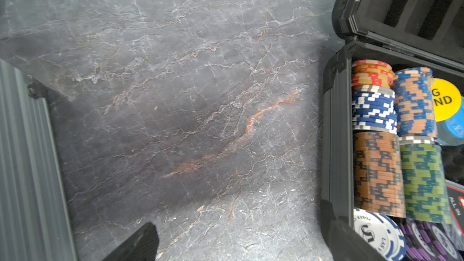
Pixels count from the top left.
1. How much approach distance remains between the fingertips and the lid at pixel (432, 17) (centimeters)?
18.2 cm
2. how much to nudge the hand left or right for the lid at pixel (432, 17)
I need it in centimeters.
22.4 cm right
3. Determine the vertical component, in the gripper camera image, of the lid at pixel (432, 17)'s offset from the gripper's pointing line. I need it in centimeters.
10.5 cm up
